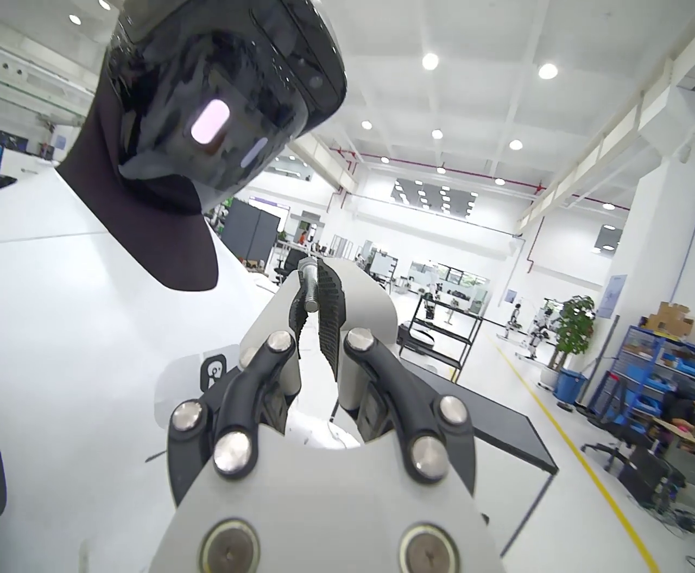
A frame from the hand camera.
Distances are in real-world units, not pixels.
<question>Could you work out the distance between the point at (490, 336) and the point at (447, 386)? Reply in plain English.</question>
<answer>About 5.98m apart.</answer>
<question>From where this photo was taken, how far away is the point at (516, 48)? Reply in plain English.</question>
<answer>Somewhere near 2.96m.</answer>
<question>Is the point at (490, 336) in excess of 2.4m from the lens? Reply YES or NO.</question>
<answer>YES</answer>
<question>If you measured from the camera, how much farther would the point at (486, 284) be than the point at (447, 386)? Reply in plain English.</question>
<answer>The gap is 5.18m.</answer>
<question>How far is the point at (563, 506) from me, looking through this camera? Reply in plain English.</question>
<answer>It's roughly 1.76m from the lens.</answer>
